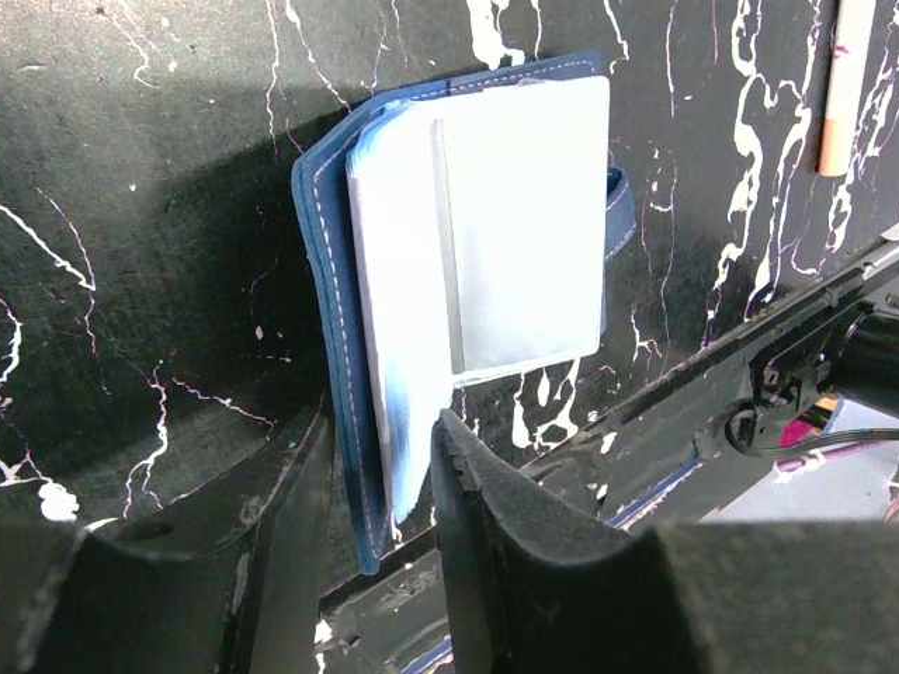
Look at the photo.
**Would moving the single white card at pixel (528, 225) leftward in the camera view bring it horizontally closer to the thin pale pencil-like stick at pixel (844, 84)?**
no

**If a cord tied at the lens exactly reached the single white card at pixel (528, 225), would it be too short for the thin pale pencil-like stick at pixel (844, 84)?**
yes

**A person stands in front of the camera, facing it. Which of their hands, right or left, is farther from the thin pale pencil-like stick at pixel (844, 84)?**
right

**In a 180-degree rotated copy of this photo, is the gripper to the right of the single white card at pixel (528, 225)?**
yes

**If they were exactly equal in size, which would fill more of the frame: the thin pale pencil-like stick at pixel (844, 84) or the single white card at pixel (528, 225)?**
the single white card

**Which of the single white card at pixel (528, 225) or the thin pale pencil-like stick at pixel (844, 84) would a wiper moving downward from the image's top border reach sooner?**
the thin pale pencil-like stick

